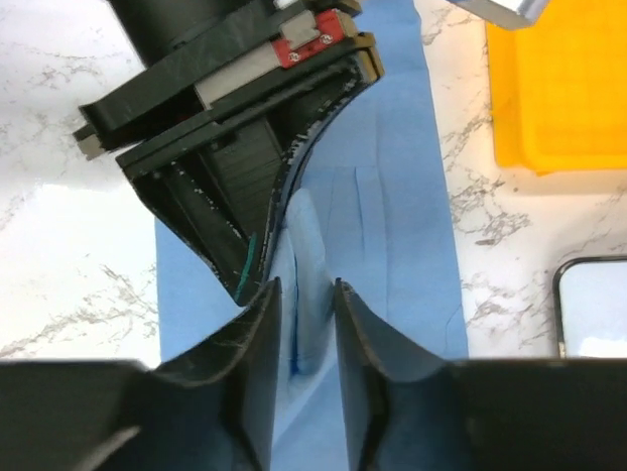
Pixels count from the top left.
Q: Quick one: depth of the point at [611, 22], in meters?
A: 0.401 meters.
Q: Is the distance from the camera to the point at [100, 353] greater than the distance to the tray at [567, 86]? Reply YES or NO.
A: NO
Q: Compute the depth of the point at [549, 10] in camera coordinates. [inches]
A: Looks like 15.4 inches.
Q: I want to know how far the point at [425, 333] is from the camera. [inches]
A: It's roughly 13.5 inches from the lens.
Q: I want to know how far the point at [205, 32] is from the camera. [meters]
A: The camera is 0.113 meters from the point at [205, 32].
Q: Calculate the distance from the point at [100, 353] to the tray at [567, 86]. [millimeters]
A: approx 497 millimeters
